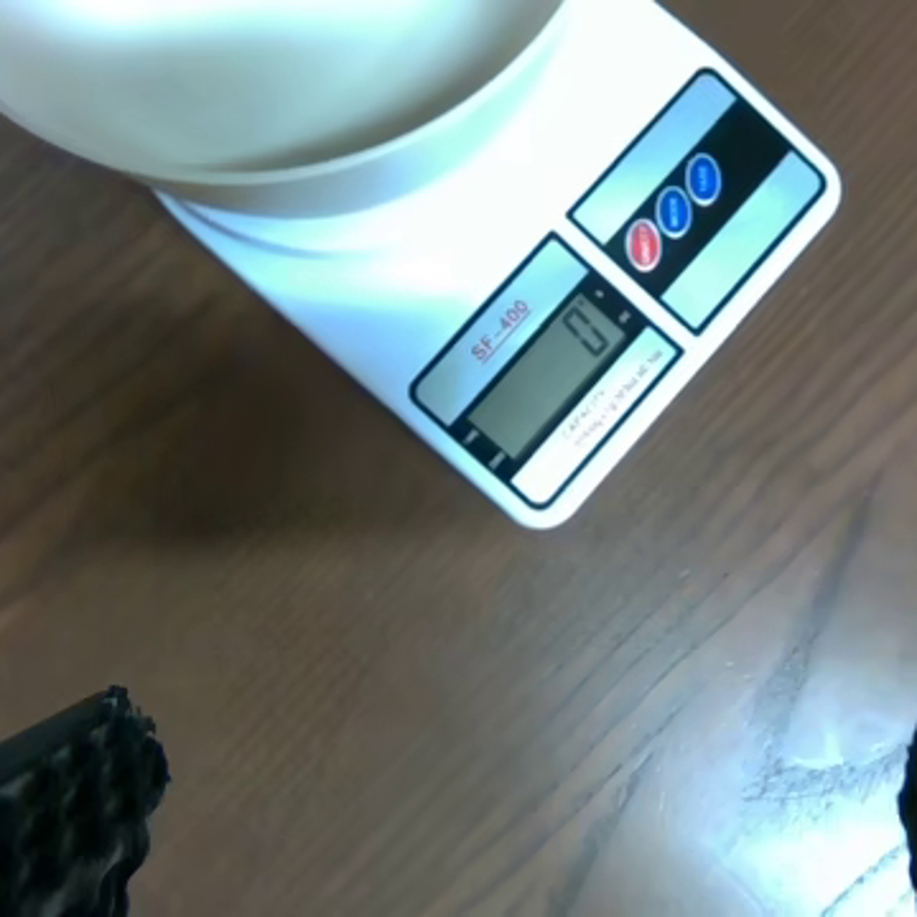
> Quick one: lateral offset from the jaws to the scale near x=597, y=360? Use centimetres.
right: 1.8 centimetres
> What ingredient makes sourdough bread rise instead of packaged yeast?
A sourdough starter
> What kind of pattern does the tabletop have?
Brown wood grain
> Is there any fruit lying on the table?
No, there is no fruit on the table.
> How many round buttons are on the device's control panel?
There are three round buttons.
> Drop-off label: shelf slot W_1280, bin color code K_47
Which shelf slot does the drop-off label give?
W_1280
